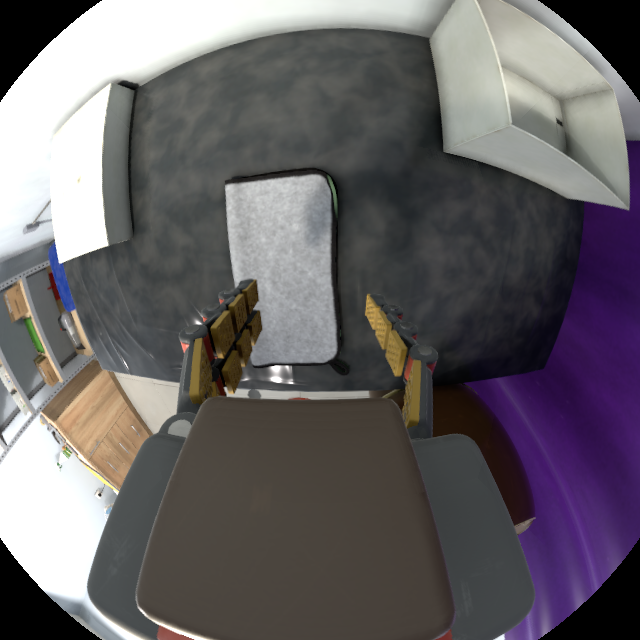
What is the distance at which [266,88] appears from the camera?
0.648 feet

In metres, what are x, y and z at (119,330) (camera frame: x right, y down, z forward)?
(-0.455, 0.024, 0.392)

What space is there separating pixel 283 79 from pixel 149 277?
0.381 m

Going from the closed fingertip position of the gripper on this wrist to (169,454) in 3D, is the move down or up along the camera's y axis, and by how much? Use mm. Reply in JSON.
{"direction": "down", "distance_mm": 36}

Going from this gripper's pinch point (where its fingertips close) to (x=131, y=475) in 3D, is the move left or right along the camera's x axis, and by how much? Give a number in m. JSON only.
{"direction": "left", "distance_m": 0.038}

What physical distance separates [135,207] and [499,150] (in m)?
0.529

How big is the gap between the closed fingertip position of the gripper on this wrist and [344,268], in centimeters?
16.3

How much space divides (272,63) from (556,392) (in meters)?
1.038

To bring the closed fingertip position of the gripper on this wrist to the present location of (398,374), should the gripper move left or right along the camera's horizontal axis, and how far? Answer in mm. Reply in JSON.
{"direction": "right", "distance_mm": 48}

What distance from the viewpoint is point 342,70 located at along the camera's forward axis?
18.1 centimetres

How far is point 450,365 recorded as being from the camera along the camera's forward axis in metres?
0.376

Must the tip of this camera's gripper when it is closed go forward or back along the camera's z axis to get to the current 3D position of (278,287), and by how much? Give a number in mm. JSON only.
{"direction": "forward", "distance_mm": 153}

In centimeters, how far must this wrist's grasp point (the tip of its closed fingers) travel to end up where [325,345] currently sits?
19.7

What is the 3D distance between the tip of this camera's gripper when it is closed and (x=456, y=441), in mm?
135

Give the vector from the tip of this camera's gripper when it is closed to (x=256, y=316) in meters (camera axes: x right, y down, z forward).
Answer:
(-0.043, 0.002, 0.006)

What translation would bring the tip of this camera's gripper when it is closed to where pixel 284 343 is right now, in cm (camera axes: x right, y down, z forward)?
(-5.0, 4.2, 19.5)

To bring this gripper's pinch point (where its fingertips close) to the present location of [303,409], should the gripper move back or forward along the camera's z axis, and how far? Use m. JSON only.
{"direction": "back", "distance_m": 0.138}

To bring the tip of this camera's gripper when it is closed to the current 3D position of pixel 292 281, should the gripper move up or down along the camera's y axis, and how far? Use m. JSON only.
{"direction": "up", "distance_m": 0.048}

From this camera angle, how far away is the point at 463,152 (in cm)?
20.5

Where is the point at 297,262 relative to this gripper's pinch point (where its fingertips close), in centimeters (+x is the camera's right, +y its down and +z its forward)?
(-2.5, -7.2, 13.6)
